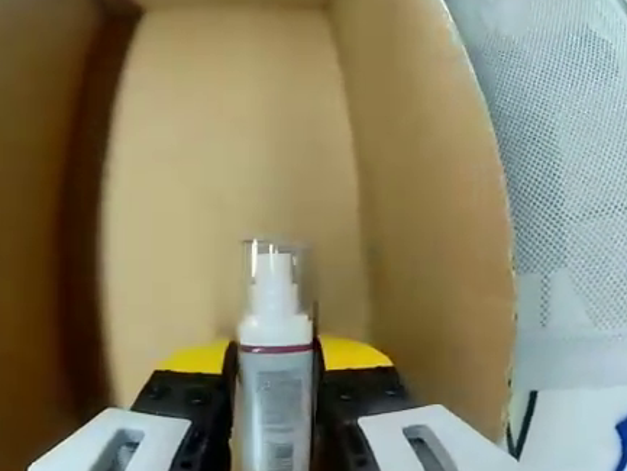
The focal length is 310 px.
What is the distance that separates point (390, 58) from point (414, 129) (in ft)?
0.109

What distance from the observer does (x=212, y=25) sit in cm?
14.1

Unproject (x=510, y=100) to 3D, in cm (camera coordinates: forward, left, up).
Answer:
(21.0, -17.9, 11.1)

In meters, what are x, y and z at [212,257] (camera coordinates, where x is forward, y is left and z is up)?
(0.127, 0.044, -0.010)

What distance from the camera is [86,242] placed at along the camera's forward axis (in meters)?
0.112

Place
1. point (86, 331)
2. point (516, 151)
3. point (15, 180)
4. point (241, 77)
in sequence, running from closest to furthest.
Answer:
1. point (15, 180)
2. point (86, 331)
3. point (241, 77)
4. point (516, 151)

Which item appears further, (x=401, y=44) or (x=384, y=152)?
(x=384, y=152)

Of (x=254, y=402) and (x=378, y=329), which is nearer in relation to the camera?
(x=254, y=402)

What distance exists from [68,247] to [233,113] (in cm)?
10.5

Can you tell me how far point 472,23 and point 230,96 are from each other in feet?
0.828

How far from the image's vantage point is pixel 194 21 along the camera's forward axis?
0.454ft

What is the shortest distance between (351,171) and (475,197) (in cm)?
8.2

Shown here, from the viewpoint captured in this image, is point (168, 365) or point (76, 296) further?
point (76, 296)

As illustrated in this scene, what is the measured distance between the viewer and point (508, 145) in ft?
0.713

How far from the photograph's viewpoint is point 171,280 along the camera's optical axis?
12.1 cm

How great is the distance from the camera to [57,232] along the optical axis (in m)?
0.103

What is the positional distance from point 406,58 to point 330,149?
0.207 feet

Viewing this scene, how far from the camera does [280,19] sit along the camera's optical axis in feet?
0.495

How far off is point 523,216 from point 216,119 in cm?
23.0

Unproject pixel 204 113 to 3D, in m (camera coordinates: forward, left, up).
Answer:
(0.134, 0.052, 0.059)

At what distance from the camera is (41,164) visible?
0.288ft

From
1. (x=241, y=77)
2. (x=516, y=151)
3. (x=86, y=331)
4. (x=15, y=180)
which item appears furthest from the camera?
(x=516, y=151)

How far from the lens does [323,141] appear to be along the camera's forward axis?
147 mm
